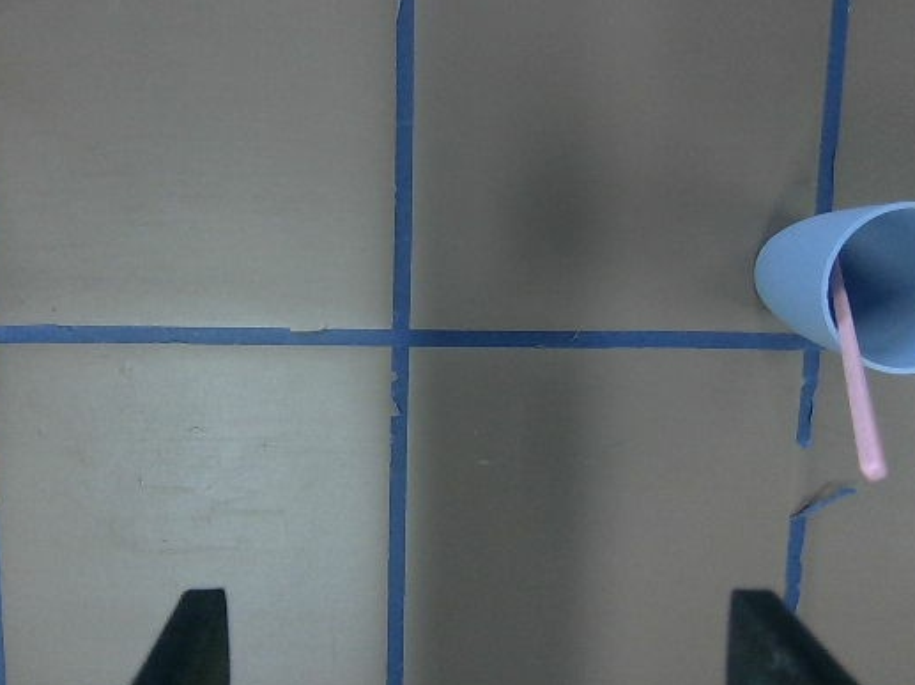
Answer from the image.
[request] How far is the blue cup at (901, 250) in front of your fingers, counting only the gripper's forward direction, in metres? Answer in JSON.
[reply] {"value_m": 0.280}
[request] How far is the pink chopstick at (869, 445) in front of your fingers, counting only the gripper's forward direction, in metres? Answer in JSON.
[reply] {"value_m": 0.202}
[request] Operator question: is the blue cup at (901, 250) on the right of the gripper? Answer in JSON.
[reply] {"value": true}
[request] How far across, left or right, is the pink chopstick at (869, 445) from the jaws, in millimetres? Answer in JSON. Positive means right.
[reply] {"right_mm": 190}
